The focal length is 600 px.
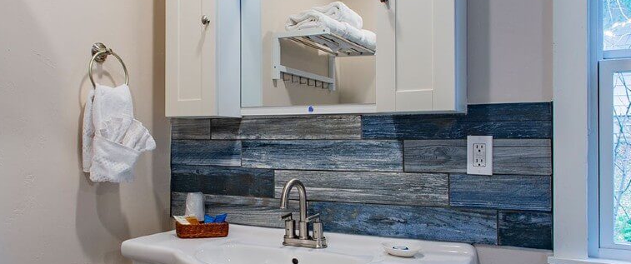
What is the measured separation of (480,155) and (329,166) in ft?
1.45

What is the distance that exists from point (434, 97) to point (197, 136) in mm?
870

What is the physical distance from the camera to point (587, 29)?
1500 millimetres

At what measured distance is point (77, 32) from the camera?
1713 mm

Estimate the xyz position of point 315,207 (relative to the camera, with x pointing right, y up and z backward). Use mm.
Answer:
(-3, -230, -1840)

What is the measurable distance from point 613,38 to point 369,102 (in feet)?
2.07

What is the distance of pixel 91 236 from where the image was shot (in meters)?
1.78

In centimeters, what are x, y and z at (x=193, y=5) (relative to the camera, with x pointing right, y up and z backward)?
(-39, 40, -188)

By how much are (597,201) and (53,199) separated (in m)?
1.44

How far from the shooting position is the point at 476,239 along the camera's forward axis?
1.63 metres

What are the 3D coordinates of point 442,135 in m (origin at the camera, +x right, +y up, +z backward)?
(0.34, -0.01, -1.66)

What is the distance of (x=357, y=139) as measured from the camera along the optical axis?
1.77 meters

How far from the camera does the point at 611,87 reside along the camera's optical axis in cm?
152

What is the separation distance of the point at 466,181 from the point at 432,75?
31 cm

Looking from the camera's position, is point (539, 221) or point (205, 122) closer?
point (539, 221)

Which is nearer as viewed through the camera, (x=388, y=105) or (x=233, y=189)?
(x=388, y=105)

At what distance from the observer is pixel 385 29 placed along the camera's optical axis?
5.27 ft

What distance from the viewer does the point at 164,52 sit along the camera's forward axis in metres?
2.04

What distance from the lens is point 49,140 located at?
1639mm

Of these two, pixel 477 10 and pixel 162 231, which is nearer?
pixel 477 10

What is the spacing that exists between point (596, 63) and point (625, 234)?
0.43m
